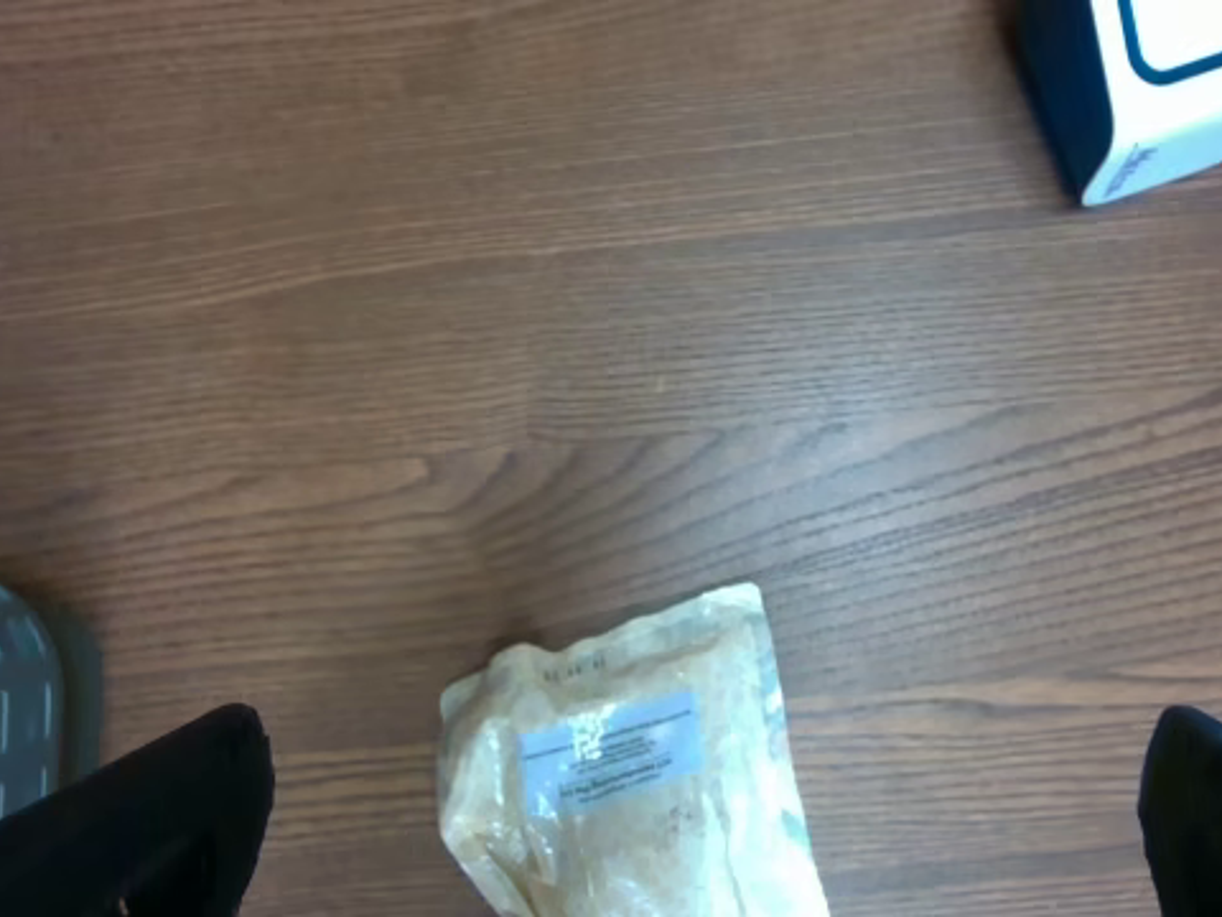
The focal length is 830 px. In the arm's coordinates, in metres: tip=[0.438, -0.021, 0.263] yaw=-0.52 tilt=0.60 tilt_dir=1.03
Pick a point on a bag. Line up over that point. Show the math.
Bag: at (619, 785)
Spot straight below the gripper: (679, 628)
Offset right in the picture ≈ -0.023 m
Offset up in the picture ≈ -0.060 m
Picture right, in the arm's axes = (cos(yaw), sin(yaw)) = (cos(-0.52), sin(-0.52)) = (0.868, -0.497)
Picture up, in the arm's axes = (-sin(yaw), cos(yaw)) = (0.497, 0.868)
Move = offset right × picture right + offset up × picture up = -0.023 × (0.868, -0.497) + (-0.060) × (0.497, 0.868) = (-0.050, -0.041) m
Target = tip + move = (0.438, -0.021) + (-0.050, -0.041) = (0.388, -0.062) m
Distance to move = √((-0.050)² + (-0.041)²) = 0.065 m
Lined up before moving (within 0.02 m)? 0.065 ≥ 0.02, so no
